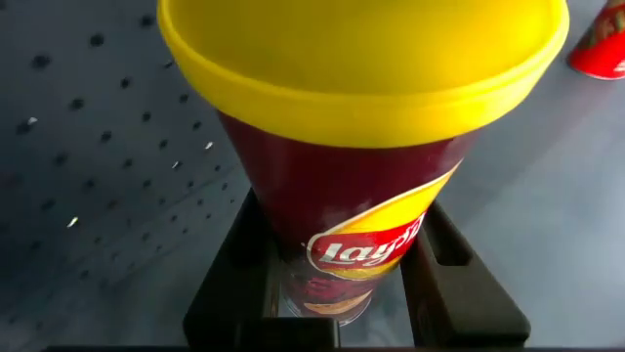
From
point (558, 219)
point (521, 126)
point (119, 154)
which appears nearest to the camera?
point (119, 154)

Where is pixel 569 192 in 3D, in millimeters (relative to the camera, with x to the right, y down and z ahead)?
(242, 8, 297)

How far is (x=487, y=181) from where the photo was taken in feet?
1.02

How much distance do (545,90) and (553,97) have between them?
1.3cm

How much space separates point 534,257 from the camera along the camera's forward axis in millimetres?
262

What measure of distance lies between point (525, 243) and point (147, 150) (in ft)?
1.03

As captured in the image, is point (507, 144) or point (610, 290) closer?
point (610, 290)

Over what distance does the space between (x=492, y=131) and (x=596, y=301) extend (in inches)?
7.21

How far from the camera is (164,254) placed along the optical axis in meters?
0.29

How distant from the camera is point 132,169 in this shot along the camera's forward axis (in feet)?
0.77

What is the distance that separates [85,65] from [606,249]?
40.0 centimetres

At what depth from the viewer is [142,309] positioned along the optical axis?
0.27m

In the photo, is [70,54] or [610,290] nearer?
[70,54]

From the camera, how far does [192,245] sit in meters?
0.30

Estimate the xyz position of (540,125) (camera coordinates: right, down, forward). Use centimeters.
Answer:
(25.3, -6.4, 35.0)

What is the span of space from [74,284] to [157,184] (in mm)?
106

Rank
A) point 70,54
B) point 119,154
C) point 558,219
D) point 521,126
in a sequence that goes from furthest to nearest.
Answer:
point 521,126 > point 558,219 > point 119,154 > point 70,54

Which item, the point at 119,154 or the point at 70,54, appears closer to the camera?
the point at 70,54

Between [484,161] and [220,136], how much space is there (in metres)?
0.26

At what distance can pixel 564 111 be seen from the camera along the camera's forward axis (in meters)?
0.36

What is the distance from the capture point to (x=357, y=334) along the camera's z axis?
0.24m

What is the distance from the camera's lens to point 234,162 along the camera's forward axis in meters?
0.29

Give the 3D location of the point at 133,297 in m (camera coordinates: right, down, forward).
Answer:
(-0.154, 0.098, 0.273)
